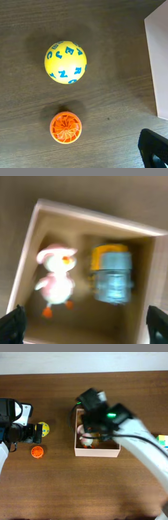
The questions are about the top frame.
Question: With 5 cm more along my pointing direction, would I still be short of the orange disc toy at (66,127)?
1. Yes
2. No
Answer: 1

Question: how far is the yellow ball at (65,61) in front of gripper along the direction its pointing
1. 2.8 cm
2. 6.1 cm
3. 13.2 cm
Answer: 3

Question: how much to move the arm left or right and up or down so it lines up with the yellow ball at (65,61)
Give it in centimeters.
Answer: Left by 0.4 cm, up by 0.8 cm.

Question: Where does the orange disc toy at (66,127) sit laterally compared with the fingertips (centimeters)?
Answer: Left by 0.4 cm.

